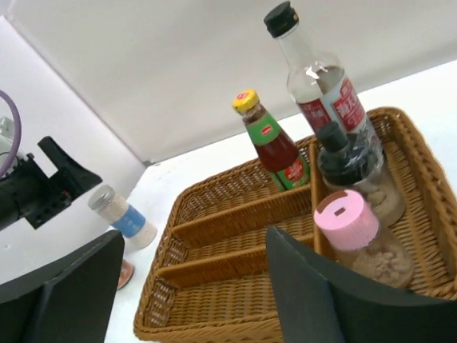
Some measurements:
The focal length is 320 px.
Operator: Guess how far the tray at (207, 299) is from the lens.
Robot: 45.7 centimetres
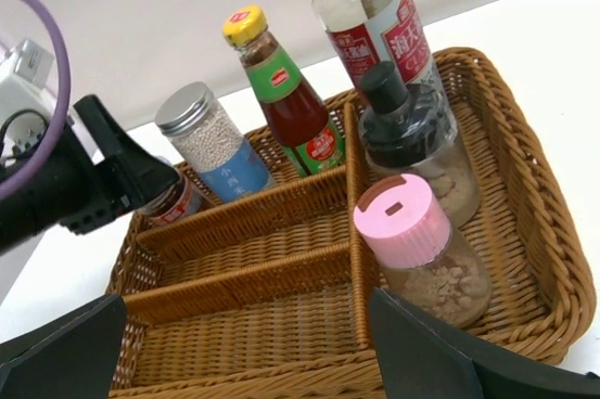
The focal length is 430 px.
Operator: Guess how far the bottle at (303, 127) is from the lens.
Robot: 35.6 centimetres
